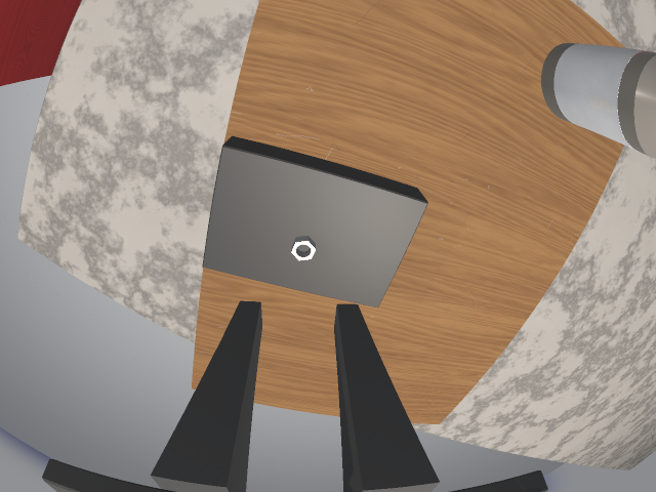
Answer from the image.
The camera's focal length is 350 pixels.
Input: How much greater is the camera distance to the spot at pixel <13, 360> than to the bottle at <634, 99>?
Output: 61.4 inches
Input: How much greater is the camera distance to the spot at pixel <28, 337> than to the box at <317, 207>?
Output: 53.0 inches
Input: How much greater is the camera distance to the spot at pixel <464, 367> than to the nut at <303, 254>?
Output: 4.3 inches
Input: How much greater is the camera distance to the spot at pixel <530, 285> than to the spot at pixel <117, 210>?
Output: 2.0 inches
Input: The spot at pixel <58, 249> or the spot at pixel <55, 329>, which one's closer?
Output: The spot at pixel <58, 249>
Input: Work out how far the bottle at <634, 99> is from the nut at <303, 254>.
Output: 8.1 inches
